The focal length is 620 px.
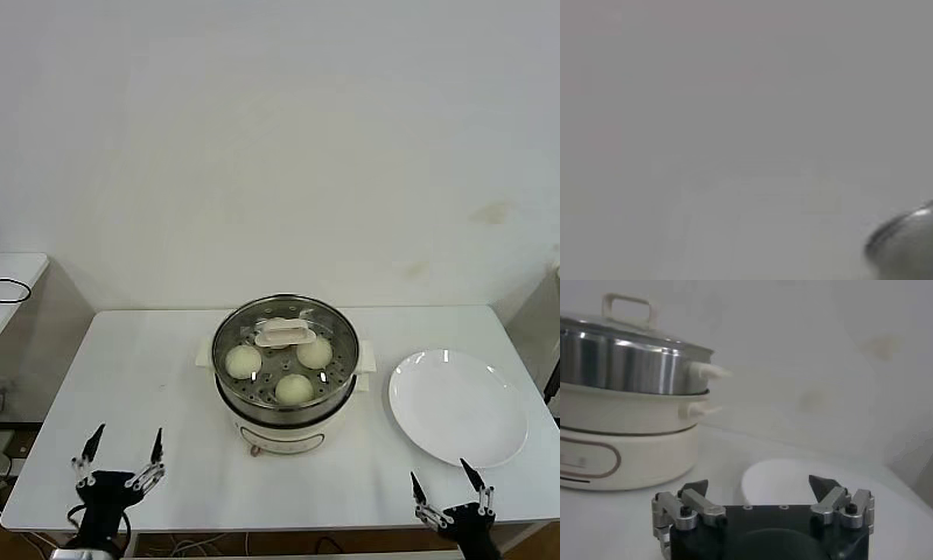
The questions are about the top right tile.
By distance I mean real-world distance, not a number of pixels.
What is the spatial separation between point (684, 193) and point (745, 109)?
0.12 m

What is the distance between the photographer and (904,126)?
0.74 metres

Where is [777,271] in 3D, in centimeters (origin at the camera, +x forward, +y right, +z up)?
(73.1, 3.7, -15.9)

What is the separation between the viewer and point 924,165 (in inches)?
29.20

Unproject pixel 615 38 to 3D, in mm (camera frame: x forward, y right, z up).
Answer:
(717, -151, 115)

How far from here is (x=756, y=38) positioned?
2.383 feet

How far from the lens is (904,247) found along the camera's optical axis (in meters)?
0.46

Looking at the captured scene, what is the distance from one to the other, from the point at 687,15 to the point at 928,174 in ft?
1.12

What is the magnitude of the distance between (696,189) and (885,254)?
0.32 meters

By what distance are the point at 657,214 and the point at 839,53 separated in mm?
284

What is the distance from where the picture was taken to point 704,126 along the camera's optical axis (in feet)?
2.38

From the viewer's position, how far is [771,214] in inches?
28.76

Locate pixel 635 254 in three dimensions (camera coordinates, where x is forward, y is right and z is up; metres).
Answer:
(0.720, -0.132, -0.137)

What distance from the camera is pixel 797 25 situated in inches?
28.69

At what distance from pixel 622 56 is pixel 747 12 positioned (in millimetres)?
153

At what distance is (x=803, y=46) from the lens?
0.73 meters

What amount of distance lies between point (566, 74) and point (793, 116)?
26.8cm

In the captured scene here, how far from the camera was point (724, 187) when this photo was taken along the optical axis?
727 millimetres
